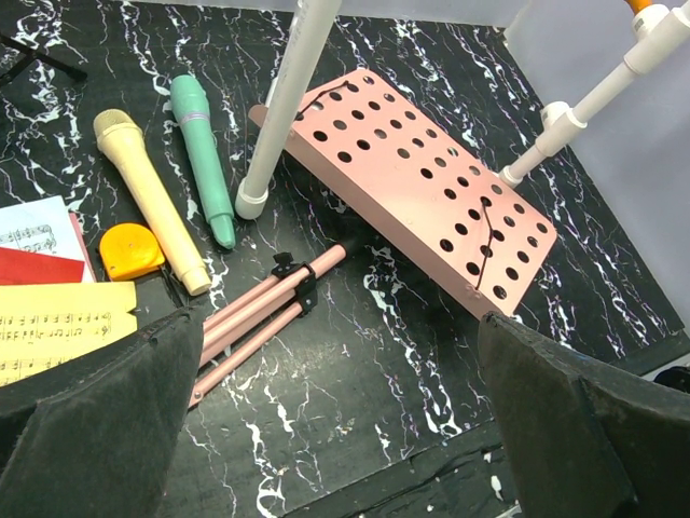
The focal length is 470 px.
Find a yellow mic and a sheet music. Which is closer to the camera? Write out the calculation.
Yellow mic: pixel (118, 134), depth ~ 51.1 cm
Sheet music: pixel (29, 227), depth ~ 45.1 cm
Depths: 45.1 < 51.1
Closer: sheet music
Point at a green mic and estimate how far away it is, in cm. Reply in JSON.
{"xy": [188, 94], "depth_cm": 57.4}
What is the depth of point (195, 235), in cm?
53.6
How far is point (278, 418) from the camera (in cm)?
47.8
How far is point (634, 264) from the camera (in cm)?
79.5
